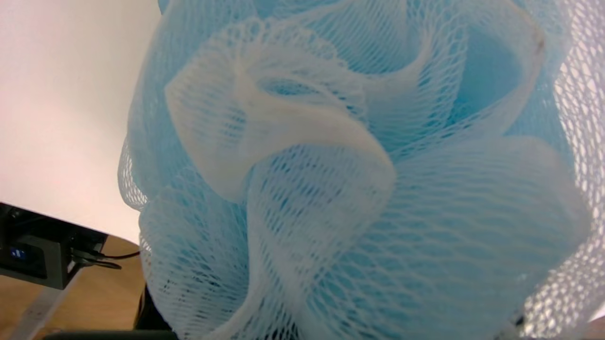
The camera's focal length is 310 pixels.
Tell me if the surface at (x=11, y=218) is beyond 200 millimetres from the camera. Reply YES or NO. YES.
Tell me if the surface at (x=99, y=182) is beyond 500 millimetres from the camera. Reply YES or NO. NO.
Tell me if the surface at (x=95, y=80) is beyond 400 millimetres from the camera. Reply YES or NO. NO.
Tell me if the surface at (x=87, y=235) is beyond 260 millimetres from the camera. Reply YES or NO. YES.
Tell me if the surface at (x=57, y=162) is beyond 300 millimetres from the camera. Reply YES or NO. NO.
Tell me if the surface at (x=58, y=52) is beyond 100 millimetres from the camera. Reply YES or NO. YES.
